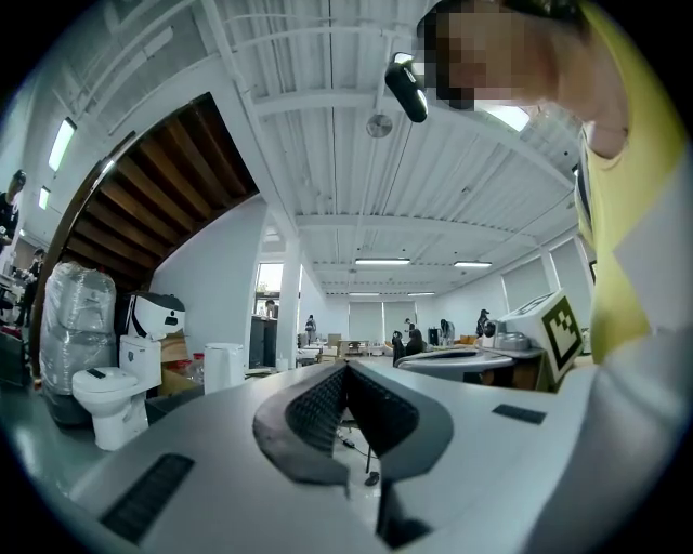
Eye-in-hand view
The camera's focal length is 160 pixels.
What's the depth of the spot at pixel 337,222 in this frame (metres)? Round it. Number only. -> 2.5
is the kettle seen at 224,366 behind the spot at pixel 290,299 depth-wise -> nope
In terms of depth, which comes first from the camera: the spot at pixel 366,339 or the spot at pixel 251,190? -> spot at pixel 251,190
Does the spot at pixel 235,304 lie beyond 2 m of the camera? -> nope
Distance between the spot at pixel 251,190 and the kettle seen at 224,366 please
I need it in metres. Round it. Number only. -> 2.1
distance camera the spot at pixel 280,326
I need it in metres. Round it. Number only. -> 2.3
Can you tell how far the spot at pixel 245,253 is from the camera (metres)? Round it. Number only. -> 1.7
